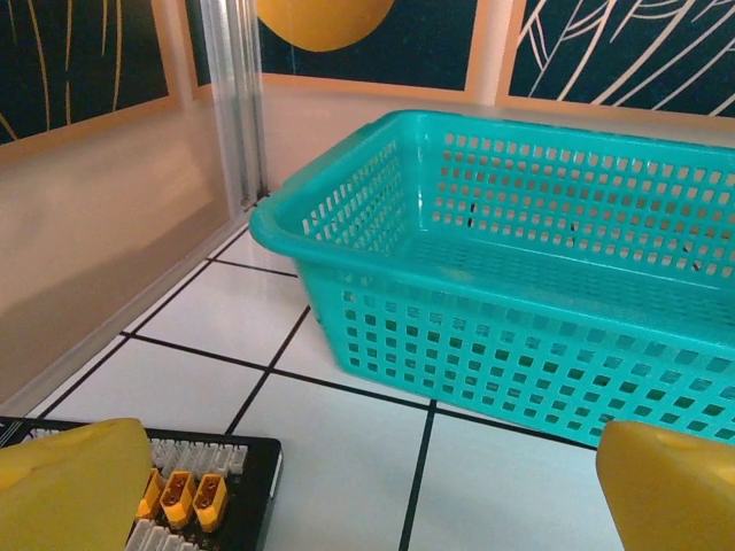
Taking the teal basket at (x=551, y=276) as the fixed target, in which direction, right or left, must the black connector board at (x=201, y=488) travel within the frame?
right
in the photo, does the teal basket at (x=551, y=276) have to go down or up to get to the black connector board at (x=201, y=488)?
down
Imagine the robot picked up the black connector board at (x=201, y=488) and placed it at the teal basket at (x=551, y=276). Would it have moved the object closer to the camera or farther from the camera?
farther
